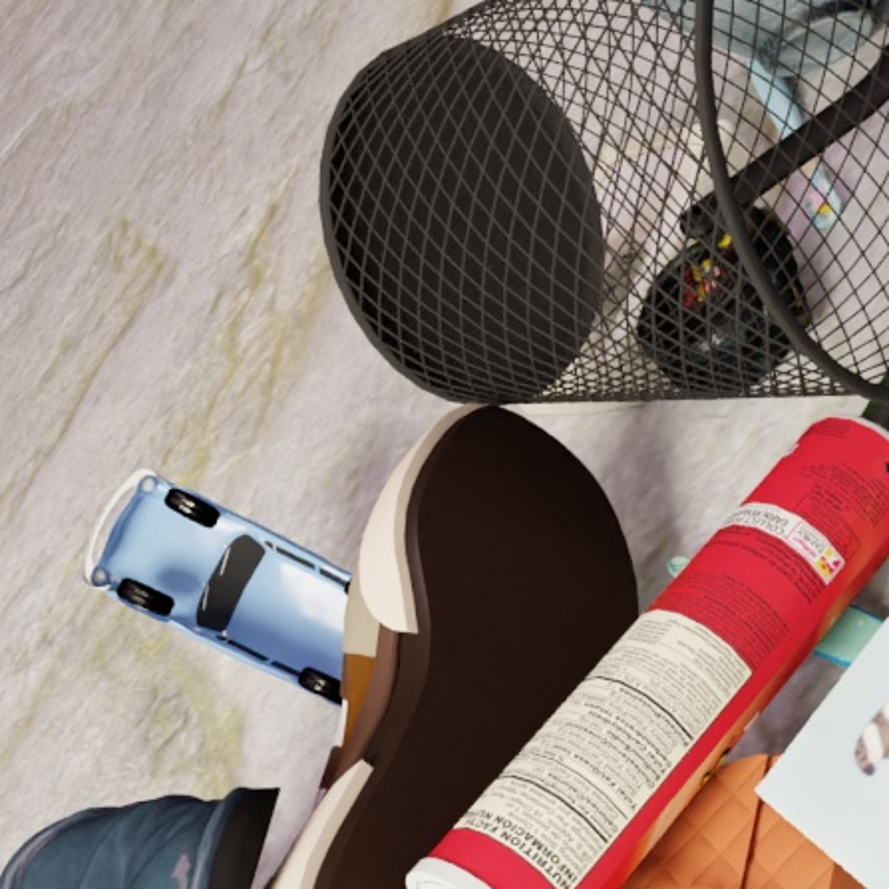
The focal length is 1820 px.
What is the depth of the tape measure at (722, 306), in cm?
76.2
